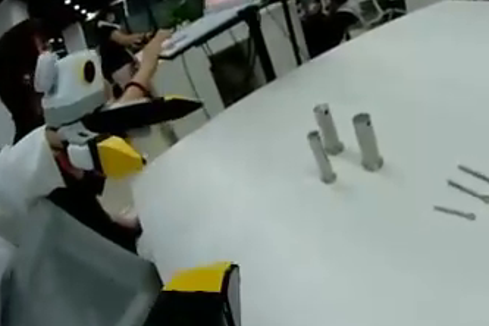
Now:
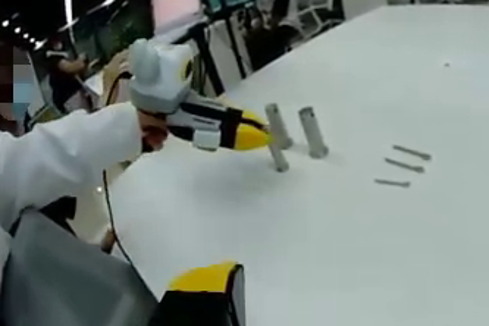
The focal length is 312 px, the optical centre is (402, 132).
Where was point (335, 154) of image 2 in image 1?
[391, 168]
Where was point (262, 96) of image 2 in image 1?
[314, 89]
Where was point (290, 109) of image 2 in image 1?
[342, 113]
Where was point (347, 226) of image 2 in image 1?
[397, 260]
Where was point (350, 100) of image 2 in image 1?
[411, 103]
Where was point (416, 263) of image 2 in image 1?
[471, 315]
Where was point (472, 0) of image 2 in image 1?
out of view
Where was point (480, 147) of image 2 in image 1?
out of view
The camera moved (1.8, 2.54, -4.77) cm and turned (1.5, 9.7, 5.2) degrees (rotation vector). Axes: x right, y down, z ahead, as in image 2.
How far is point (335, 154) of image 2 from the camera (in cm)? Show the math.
Match in image 1: (391, 168)
Lens distortion: small
With the camera's turn undone = (391, 168) rotated by (-1.5, -9.7, -5.2) degrees = (341, 180)
Parallax in y = 180 - 154 = 26 px
Pixels from centre = 180 - 132 = 48 px
Depth = (focal length * move down - pixels from centre * move ahead) / parallax = (312 * 2.54 - 48 * (-4.77)) / 26 = (792.48 - (-228.96)) / 26 = 1021.44 / 26 = 39.3 cm
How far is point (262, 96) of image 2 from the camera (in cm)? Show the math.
Match in image 1: (314, 89)
Lens distortion: too large to triangulate
Depth ~ 59.8 cm
